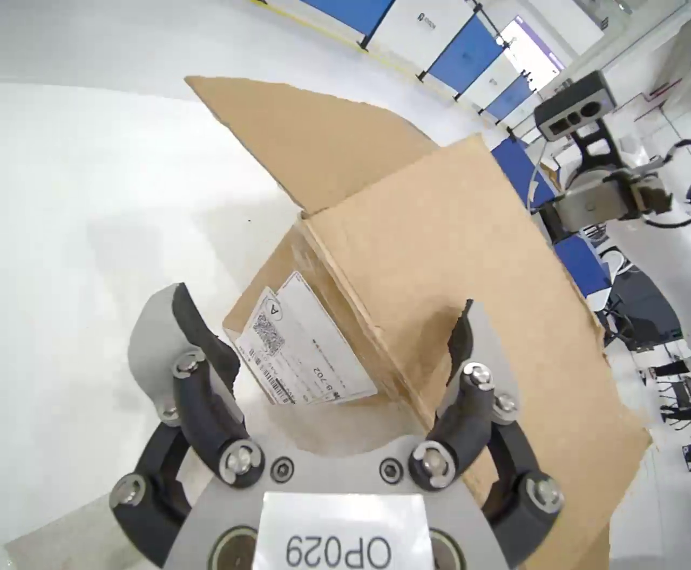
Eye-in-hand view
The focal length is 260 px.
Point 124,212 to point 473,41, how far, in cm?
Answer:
509.1 cm
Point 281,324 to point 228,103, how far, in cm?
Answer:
12.8 cm
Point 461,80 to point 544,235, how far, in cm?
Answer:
527.4 cm
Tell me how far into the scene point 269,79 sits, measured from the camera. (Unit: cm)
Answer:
160.9 cm
